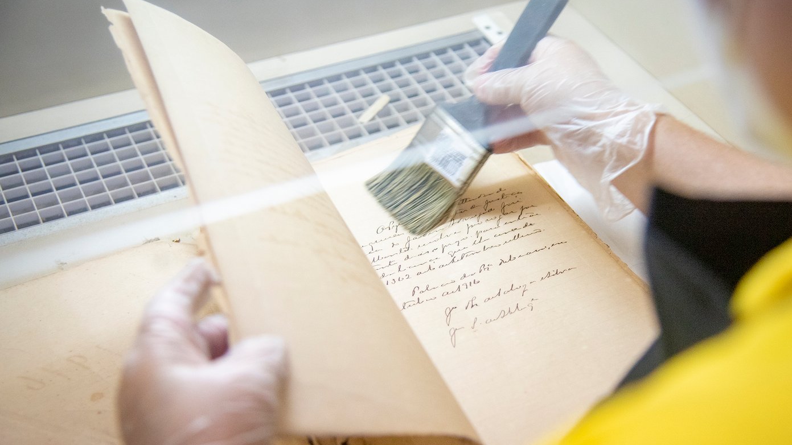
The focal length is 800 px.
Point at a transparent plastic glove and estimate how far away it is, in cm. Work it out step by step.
Pixel: (570, 114)
Opposite edges: (492, 47), (631, 165)
Apparent size = sqrt((631 - 492)^2 + (165 - 47)^2) = 182 px
Physical size: about 13.0 cm
Distance = focal length * physical size / apparent size = 800 * 13.0 / 182 = 57.1 cm
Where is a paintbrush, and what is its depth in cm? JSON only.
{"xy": [467, 120], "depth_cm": 54.2}
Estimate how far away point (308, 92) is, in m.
0.613
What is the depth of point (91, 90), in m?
0.575
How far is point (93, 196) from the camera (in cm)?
53.3
